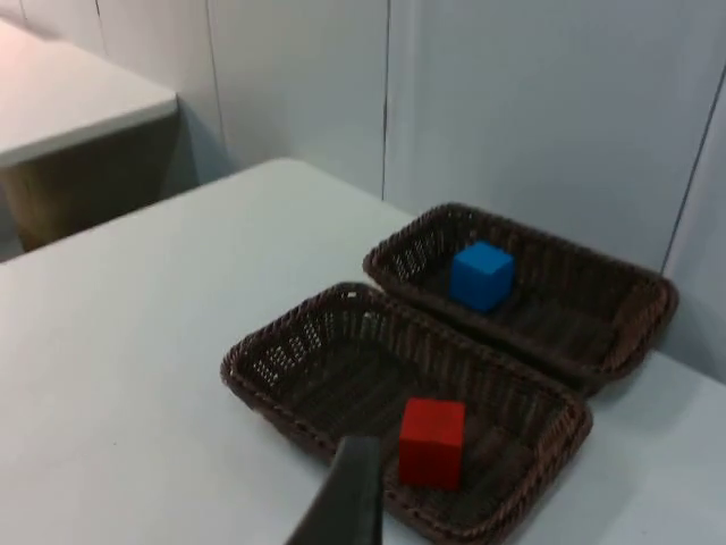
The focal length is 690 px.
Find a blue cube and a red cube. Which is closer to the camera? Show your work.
Blue cube: pixel (480, 276), depth ≈ 72.7 cm
Red cube: pixel (431, 442), depth ≈ 54.3 cm
Depths: 54.3 < 72.7
Closer to the camera: red cube
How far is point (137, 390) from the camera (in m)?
0.681
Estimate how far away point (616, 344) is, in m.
0.713
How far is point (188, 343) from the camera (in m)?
0.738
